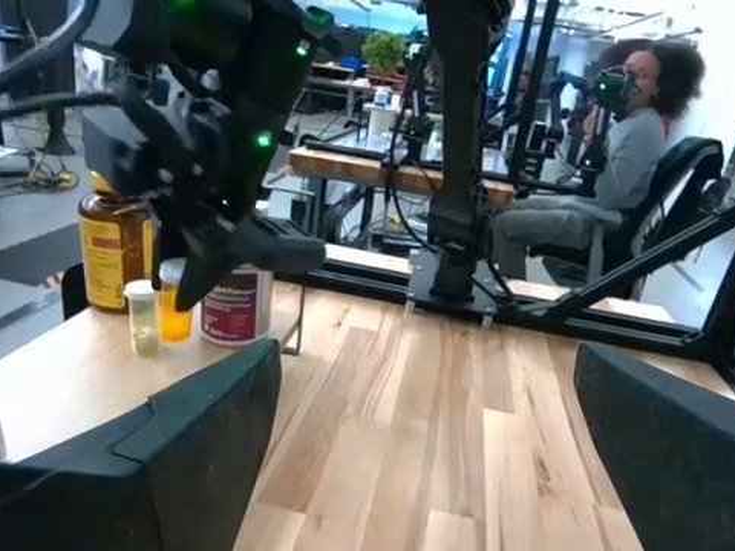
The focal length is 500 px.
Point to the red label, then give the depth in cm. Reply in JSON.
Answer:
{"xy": [233, 303], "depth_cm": 44.1}

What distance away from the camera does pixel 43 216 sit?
291.2 centimetres

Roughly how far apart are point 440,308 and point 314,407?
0.846ft

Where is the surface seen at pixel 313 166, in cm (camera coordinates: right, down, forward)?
(-17.1, -34.9, 159.9)

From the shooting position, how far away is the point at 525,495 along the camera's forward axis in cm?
39.3

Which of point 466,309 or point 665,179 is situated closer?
point 466,309

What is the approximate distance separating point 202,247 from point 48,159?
13.479 feet

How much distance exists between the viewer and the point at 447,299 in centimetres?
66.7

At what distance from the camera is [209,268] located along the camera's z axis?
14.00 inches

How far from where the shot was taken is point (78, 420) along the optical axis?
1.165 ft

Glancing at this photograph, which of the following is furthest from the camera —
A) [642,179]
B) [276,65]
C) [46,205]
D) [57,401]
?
[46,205]

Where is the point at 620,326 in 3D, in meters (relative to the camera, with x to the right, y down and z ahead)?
(0.352, 0.071, 0.666)

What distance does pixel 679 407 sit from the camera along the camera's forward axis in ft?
0.238

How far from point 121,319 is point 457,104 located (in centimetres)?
39.6

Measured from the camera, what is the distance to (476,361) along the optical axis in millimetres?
573

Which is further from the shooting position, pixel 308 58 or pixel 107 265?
pixel 107 265

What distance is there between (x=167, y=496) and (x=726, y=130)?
4.264 meters

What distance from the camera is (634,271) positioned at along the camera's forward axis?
60.7cm
